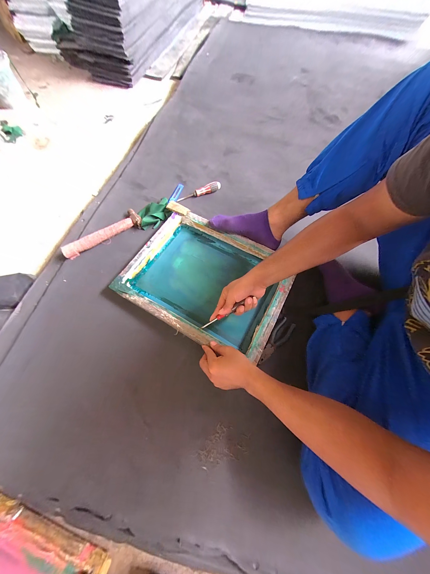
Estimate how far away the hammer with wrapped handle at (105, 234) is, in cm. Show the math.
Opposite edges: (63, 257), (138, 215)
True size ≈ 29.0 cm
Size in the image = √((138 − 63)² + (257 − 215)²) = 86 px
Focal length ≈ 180 px
Distance = focal length × true size ÷ size in the image = 180 × 29.0 ÷ 86 = 60.7 cm
